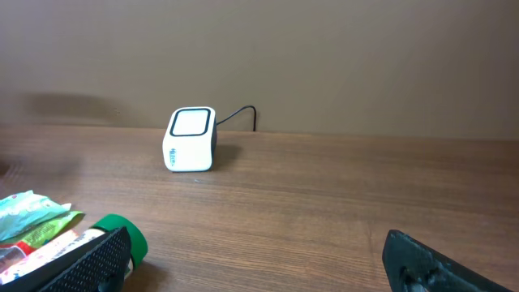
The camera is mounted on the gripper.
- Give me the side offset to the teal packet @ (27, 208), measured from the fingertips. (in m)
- 0.311m left
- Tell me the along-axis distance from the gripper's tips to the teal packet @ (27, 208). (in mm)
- 210mm
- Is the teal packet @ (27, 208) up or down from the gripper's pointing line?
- down
